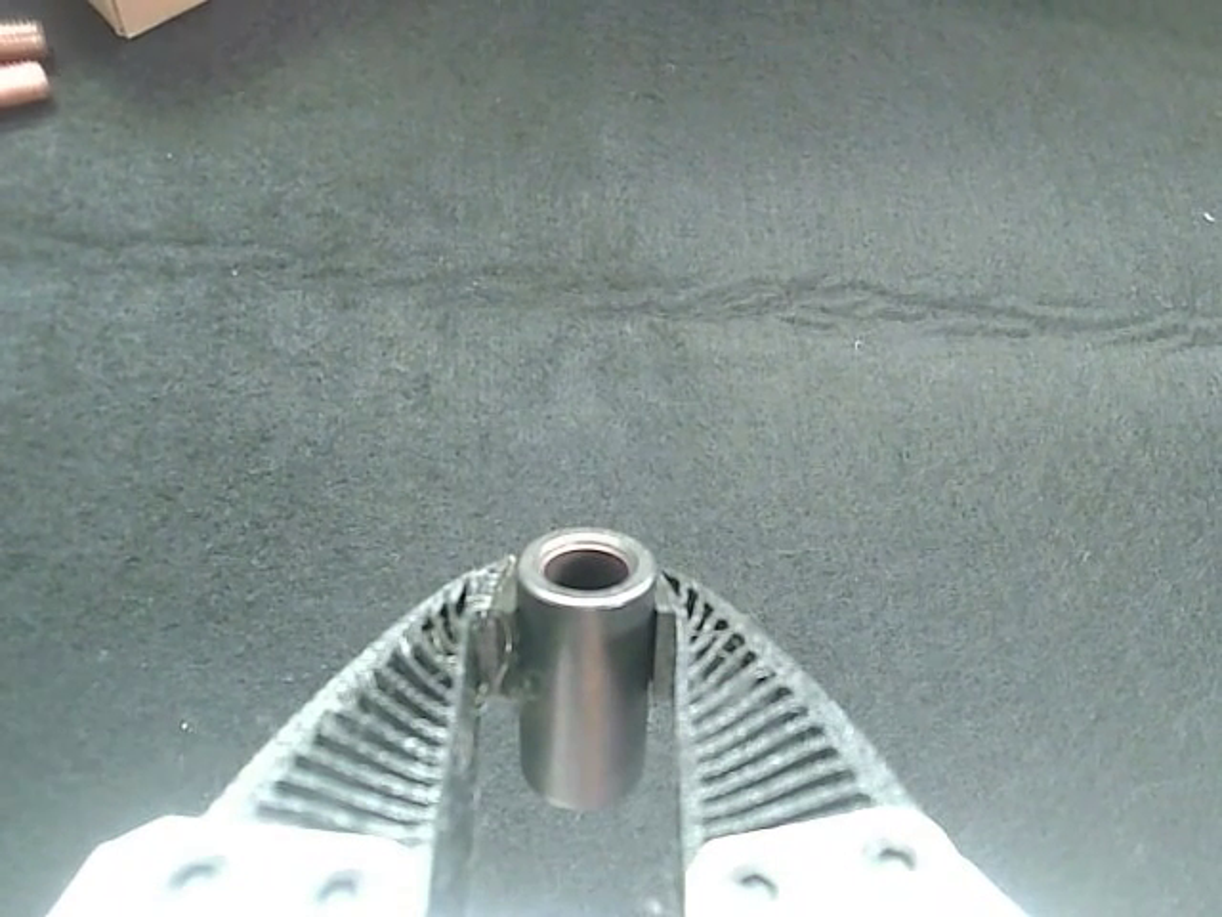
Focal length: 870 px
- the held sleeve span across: 2.0 centimeters
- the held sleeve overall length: 4.3 centimeters
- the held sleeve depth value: 12.3 centimeters
